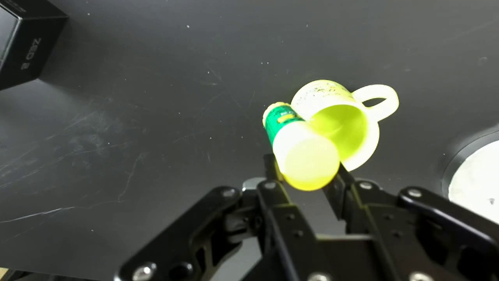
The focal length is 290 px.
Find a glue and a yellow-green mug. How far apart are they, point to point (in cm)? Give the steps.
Glue: at (305, 151), depth ≈ 14.8 cm
Yellow-green mug: at (352, 133), depth ≈ 35.6 cm
Gap across the image ≈ 10.0 cm
Depth gap = 35.6 - 14.8 = 20.8 cm
Distance = √(gap across the image² + depth gap²) = √(10.0² + 20.8²) = 23.1 cm
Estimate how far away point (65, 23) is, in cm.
35.5
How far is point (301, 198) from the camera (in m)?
0.459
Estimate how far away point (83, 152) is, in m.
0.434
